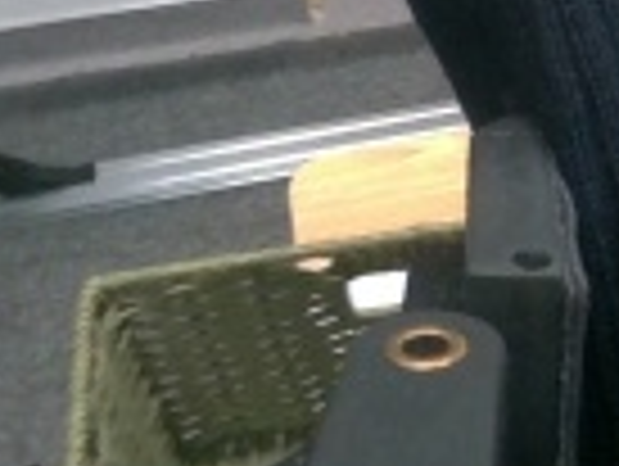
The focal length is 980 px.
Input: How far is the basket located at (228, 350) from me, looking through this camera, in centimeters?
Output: About 39.9 cm.
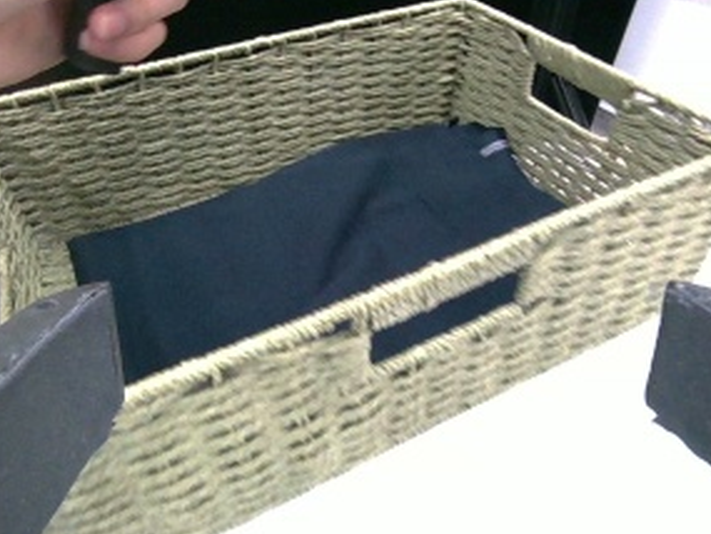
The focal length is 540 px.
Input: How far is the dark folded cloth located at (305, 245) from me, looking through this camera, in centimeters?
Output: About 36.7 cm.
